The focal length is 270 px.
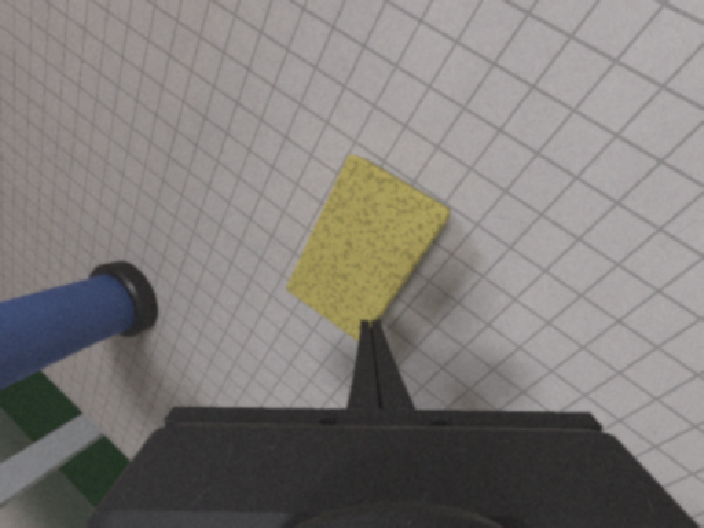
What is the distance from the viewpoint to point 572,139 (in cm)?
15.1

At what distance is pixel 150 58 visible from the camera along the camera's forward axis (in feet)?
0.761

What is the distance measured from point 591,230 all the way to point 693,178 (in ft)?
0.153

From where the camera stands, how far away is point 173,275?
292mm

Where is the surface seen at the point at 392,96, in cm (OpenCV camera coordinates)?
(2.6, -10.9, 17.6)

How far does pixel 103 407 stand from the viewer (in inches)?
16.77

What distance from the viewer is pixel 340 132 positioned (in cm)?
19.4

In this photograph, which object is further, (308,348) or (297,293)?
(308,348)

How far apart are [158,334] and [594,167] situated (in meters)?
0.433

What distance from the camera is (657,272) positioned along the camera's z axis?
153 millimetres

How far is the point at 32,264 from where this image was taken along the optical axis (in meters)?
0.388

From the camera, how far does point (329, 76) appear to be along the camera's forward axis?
18.6cm

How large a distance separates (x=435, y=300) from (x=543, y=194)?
95mm

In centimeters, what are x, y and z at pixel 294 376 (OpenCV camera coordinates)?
(-5.7, 11.1, 26.9)

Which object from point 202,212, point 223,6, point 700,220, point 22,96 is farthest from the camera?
point 22,96

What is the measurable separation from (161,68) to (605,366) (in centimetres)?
40.4
